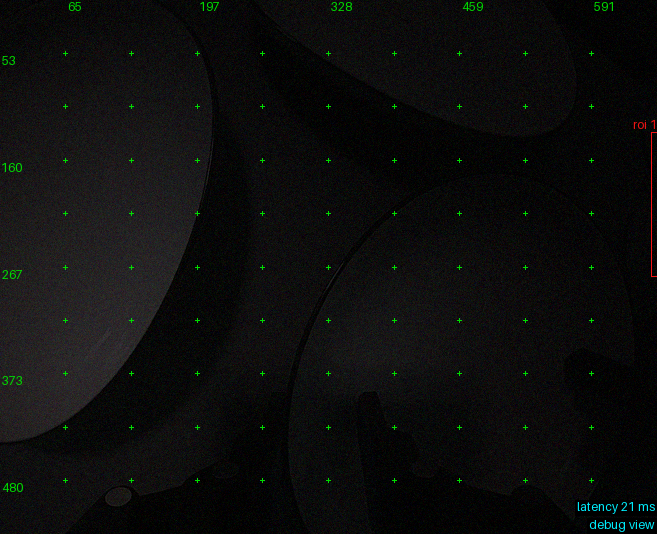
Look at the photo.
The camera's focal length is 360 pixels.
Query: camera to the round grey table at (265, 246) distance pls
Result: 12.6 cm
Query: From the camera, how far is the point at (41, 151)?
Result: 9.7 cm
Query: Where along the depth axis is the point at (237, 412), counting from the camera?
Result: 11.7 cm
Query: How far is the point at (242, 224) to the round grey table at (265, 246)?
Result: 1.2 cm
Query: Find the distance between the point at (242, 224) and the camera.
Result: 12.5 cm
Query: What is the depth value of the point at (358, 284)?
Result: 10.5 cm
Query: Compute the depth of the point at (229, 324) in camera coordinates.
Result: 12.0 cm
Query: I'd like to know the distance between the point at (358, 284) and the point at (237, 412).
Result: 6.4 cm
